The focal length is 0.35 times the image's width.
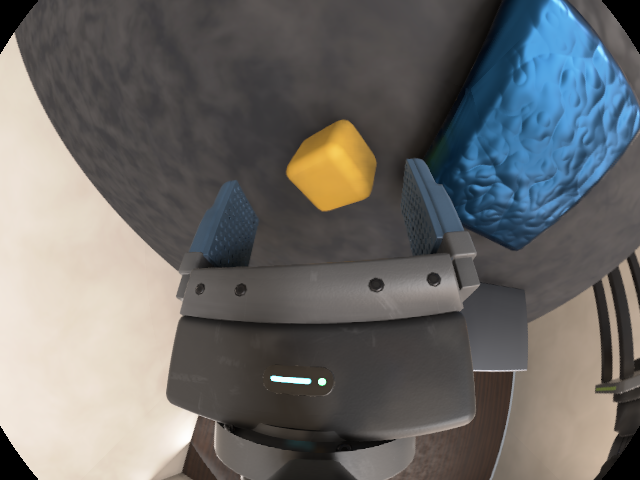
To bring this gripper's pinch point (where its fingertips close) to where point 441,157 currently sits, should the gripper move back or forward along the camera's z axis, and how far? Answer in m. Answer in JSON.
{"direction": "back", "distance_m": 0.017}

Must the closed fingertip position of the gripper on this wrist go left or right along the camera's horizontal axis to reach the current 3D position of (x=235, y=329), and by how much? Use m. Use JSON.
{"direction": "left", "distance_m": 0.027}

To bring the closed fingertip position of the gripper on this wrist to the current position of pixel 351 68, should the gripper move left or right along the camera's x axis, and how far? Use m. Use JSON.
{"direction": "right", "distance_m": 0.017}

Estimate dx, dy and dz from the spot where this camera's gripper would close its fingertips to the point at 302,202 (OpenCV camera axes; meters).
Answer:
(-0.019, -0.010, 0.095)

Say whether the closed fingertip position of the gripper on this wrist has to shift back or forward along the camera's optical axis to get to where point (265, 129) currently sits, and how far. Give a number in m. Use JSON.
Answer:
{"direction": "forward", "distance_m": 0.031}

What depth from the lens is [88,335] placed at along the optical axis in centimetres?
50.8

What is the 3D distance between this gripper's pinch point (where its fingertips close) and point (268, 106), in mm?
81

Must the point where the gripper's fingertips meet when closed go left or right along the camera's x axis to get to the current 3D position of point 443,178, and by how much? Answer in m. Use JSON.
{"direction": "right", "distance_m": 0.074}

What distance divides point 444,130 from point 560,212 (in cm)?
11.2

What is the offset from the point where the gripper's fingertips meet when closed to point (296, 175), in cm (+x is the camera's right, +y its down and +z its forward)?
(-1.6, -1.2, 0.5)

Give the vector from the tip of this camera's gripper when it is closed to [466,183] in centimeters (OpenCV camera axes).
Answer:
(8.9, -0.7, -1.4)

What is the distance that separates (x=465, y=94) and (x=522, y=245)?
13.5cm

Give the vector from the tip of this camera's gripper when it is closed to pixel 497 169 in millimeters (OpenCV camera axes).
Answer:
(102, -13, -31)

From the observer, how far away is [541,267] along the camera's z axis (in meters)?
0.179

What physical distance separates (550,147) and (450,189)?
7.4cm

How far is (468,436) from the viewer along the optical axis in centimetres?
95.9

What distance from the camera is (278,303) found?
0.211 ft

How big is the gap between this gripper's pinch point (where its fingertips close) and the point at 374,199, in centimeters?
7.9

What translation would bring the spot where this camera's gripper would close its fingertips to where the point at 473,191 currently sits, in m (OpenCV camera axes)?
(0.096, -0.003, -0.012)

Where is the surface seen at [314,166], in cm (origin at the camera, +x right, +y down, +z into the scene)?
(-0.3, -4.2, 12.3)
